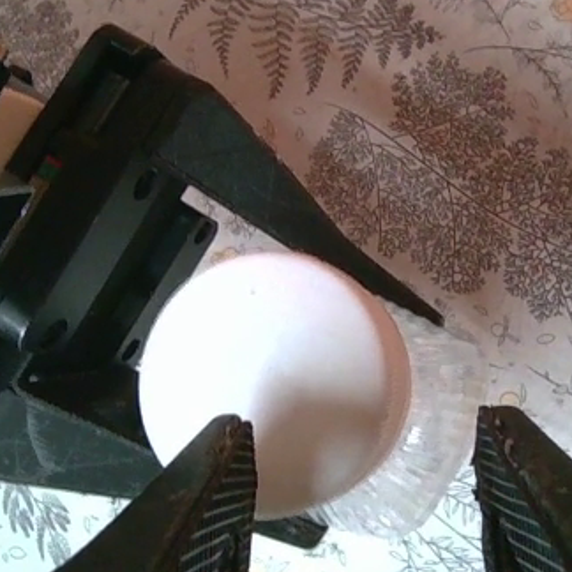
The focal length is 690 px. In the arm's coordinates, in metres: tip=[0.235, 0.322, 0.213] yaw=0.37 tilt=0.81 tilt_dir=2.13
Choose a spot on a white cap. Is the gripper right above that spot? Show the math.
White cap: pixel (267, 376)
Going straight down, the gripper lands at: (369, 443)
Gap right in the picture ≈ -0.014 m
Gap up in the picture ≈ 0.010 m
Picture right, in the arm's axes = (cos(yaw), sin(yaw)) = (cos(0.37), sin(0.37)) = (0.932, 0.362)
Picture up, in the arm's axes = (-sin(yaw), cos(yaw)) = (-0.362, 0.932)
Move = gap right * picture right + gap up * picture up = -0.014 * (0.932, 0.362) + 0.010 * (-0.362, 0.932) = (-0.017, 0.004) m
New position = tip + move = (0.235, 0.322) + (-0.017, 0.004) = (0.218, 0.326) m
Length of the move = sqrt((-0.017)^2 + 0.004^2) = 0.017 m
Lined up (within 0.02 m)? 0.017 < 0.02, so yes
